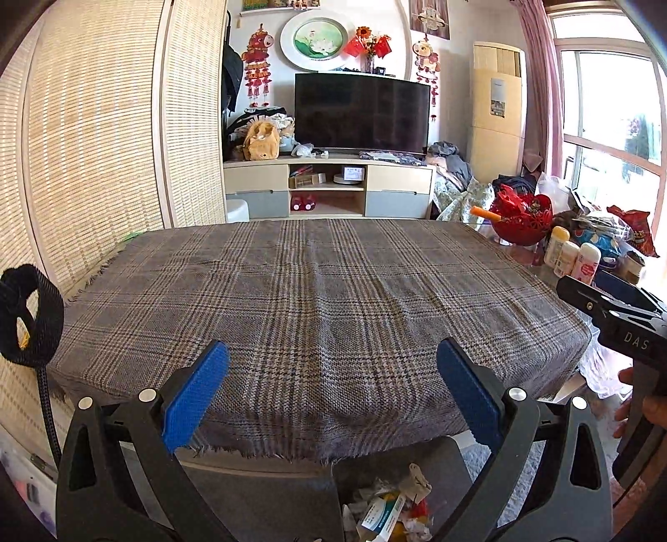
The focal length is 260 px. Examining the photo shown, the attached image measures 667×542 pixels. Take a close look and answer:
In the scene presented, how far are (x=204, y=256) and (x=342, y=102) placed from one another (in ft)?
5.684

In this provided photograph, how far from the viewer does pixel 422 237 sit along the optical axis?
0.580 meters

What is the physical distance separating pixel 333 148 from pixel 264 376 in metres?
1.882

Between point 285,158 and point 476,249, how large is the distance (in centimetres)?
135.6

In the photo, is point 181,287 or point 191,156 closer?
point 181,287

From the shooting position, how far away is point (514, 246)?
584mm

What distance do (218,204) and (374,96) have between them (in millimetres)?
1439

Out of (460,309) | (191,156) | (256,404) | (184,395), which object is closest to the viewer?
(184,395)

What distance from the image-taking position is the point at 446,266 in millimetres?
459

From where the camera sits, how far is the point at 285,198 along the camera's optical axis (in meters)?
1.597

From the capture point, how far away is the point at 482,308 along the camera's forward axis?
34.2 centimetres

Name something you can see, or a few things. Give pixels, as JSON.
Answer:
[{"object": "small white-and-green carton", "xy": [388, 513]}]

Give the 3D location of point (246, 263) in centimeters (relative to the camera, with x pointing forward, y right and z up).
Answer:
(44.7, -15.9, 0.9)

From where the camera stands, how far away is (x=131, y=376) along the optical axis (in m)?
0.209

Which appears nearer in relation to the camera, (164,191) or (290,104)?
(164,191)

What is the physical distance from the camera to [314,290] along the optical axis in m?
0.382

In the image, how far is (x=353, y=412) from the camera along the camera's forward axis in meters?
0.214

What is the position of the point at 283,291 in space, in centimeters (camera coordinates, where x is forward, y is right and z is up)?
(37.8, -7.6, -3.3)
